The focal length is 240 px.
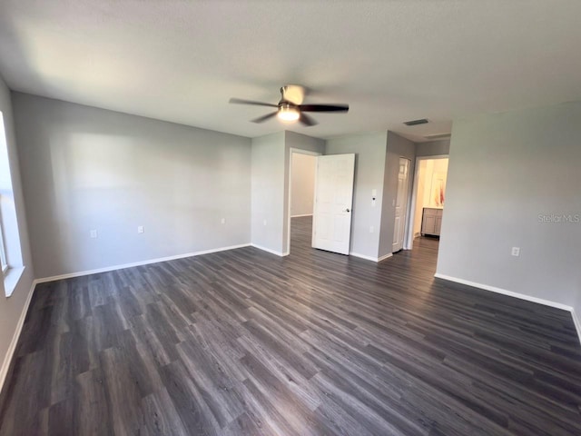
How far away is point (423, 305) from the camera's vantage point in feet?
9.82

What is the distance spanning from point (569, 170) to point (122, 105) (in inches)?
227

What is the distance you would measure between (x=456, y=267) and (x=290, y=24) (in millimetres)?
3910

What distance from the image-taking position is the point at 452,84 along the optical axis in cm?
238

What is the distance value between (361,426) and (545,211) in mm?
3438

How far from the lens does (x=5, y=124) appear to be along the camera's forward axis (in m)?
2.49

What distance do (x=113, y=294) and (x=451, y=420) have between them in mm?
3614

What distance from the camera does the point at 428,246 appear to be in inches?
235

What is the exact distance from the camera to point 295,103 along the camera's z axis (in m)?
2.74

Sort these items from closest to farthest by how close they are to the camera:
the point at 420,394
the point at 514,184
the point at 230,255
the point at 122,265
the point at 420,394 < the point at 514,184 < the point at 122,265 < the point at 230,255

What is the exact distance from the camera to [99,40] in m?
1.81

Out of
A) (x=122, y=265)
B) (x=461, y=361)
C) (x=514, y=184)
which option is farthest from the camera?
(x=122, y=265)

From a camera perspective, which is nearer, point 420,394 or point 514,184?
point 420,394

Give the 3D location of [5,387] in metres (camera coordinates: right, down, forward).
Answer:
(-1.95, 1.16, 1.67)

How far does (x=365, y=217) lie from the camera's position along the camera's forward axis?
4.82 m

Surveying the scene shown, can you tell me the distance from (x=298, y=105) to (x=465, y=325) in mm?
2927

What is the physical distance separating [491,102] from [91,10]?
380cm

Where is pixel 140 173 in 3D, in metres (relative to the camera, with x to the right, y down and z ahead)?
(-2.48, -0.74, 4.01)

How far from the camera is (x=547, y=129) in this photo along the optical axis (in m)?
2.95

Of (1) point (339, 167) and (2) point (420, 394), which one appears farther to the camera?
(1) point (339, 167)

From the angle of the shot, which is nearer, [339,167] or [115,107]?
[115,107]

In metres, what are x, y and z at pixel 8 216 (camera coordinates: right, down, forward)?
(-3.02, -0.01, 2.60)

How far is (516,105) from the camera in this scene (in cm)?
295
